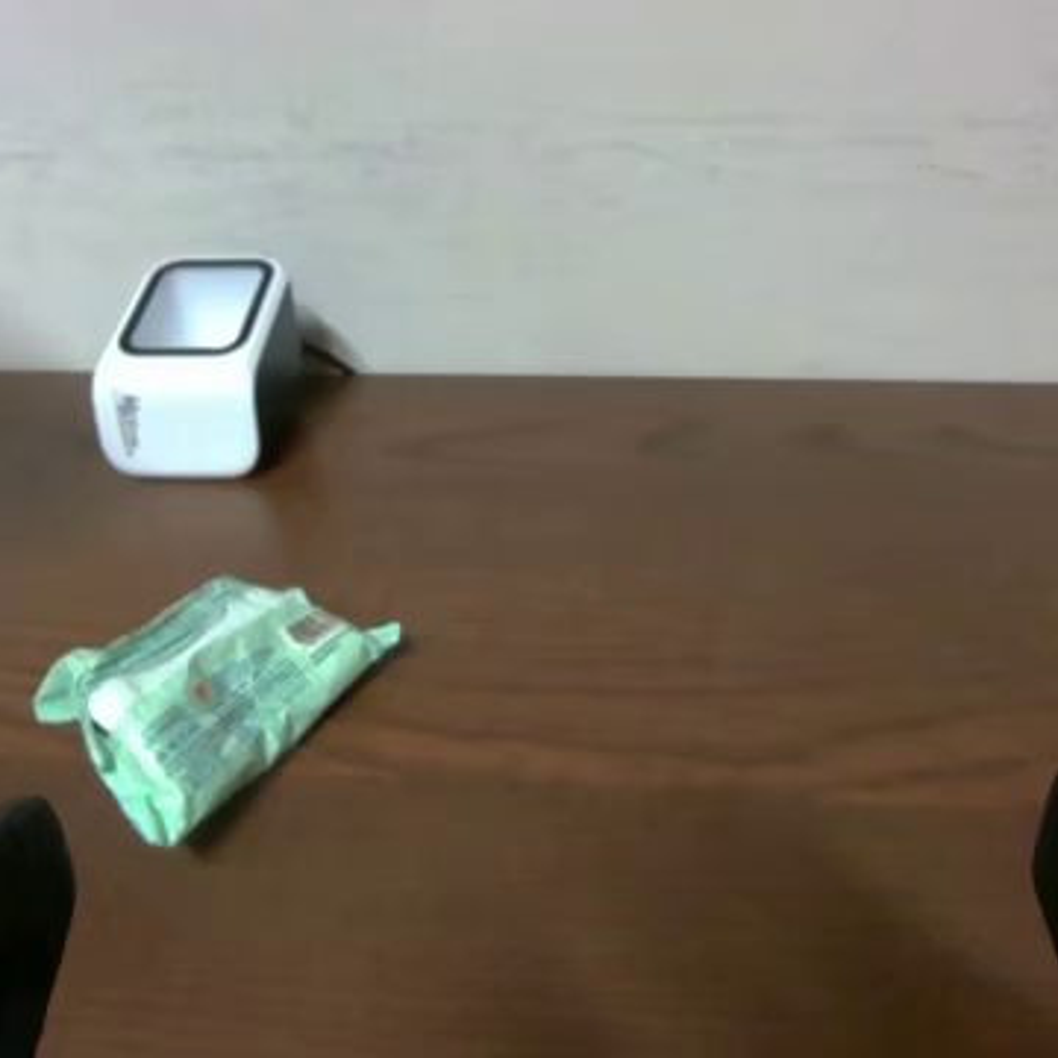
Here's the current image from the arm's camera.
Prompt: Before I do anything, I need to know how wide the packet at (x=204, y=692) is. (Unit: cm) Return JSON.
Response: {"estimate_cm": 6.7}

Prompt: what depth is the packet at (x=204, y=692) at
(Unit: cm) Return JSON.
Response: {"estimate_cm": 31.0}

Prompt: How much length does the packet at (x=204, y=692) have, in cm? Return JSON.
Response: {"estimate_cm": 9.7}

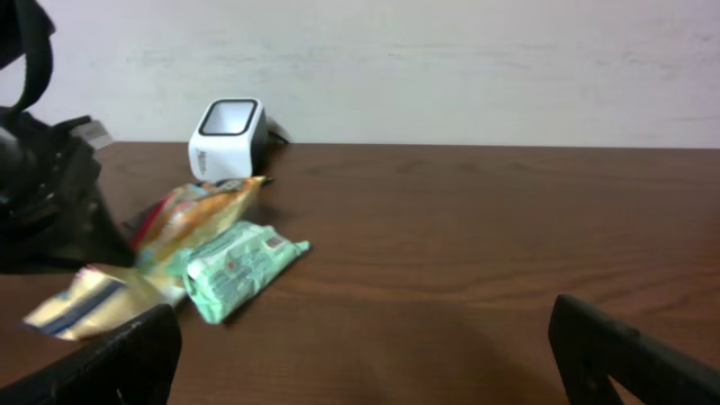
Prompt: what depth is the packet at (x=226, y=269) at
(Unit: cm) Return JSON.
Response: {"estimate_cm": 30.6}

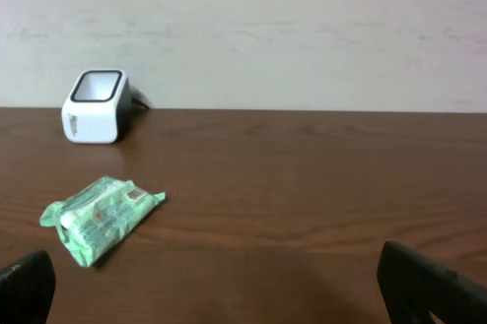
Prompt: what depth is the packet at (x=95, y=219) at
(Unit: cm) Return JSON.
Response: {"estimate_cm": 30.5}

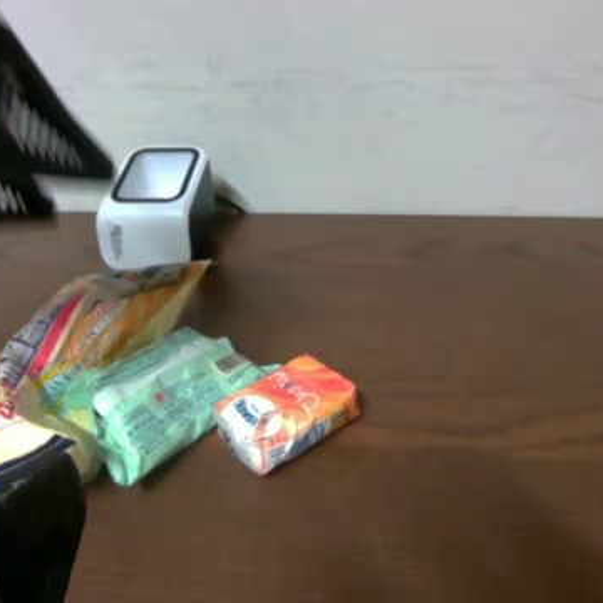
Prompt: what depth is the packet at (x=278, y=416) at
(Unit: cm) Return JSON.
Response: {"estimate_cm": 30.0}

